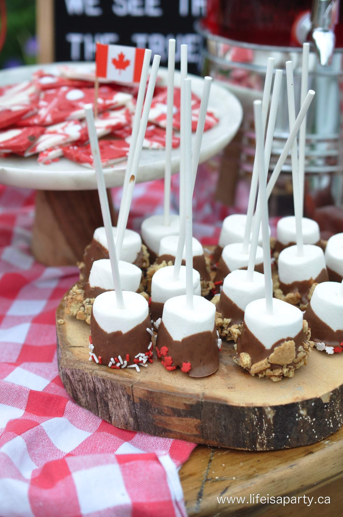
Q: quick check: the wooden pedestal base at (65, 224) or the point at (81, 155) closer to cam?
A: the point at (81, 155)
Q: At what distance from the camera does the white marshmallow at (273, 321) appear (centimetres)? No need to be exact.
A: 44 cm
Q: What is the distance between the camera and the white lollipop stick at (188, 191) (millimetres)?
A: 436 mm
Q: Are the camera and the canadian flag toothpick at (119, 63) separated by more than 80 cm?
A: no
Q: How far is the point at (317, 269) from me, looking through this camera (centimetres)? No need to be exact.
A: 51 cm
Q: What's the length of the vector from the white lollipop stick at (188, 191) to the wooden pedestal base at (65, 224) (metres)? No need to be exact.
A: 0.24 m
